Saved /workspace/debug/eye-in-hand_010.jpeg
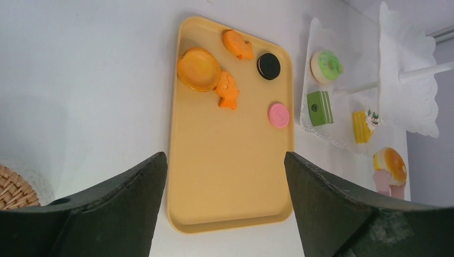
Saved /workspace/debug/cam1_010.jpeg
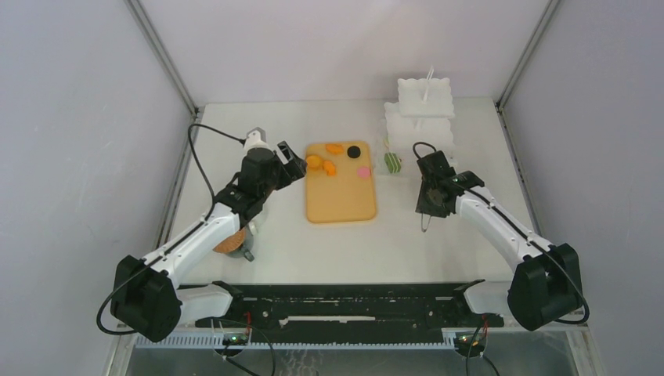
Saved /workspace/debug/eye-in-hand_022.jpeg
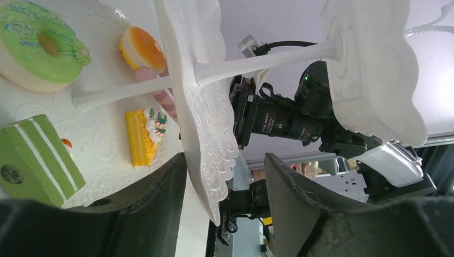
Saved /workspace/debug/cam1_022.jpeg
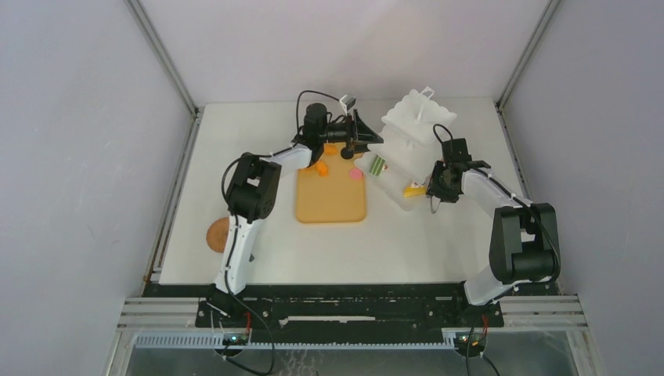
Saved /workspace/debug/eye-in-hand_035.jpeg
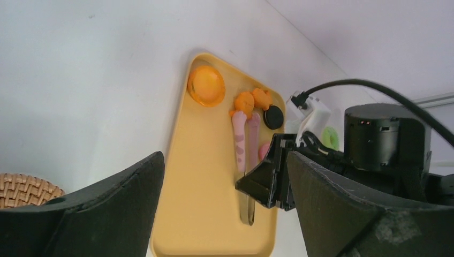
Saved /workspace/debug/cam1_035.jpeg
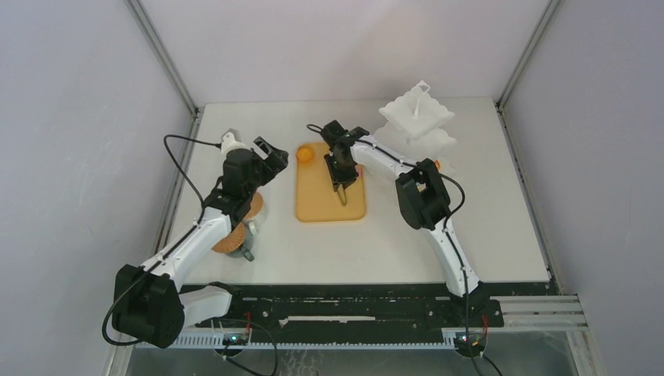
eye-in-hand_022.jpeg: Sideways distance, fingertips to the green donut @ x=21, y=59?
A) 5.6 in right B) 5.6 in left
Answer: B)
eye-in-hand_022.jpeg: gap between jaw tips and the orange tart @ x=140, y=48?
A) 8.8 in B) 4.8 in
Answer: A)
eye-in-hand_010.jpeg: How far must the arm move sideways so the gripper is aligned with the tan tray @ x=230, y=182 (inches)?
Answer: 0.2 in right
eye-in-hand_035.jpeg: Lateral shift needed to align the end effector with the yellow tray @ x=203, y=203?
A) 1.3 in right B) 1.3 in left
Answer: B)
